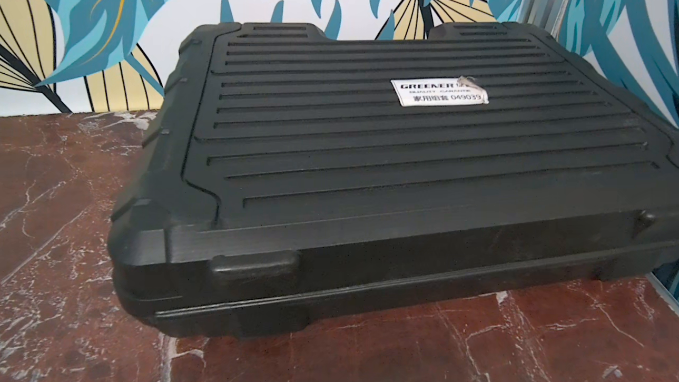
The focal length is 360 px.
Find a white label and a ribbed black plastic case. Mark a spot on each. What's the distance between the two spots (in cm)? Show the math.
White label: pixel (421, 92), depth ≈ 26.2 cm
Ribbed black plastic case: pixel (308, 202), depth ≈ 17.8 cm
Gap across the image ≈ 10.6 cm
Depth gap = 26.2 - 17.8 = 8.4 cm
Straight-line distance = √(gap across the image² + depth gap²) = √(10.6² + 8.4²) = 13.5 cm
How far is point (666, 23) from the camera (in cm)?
29.0
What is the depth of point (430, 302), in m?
0.219
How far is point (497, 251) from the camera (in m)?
0.196
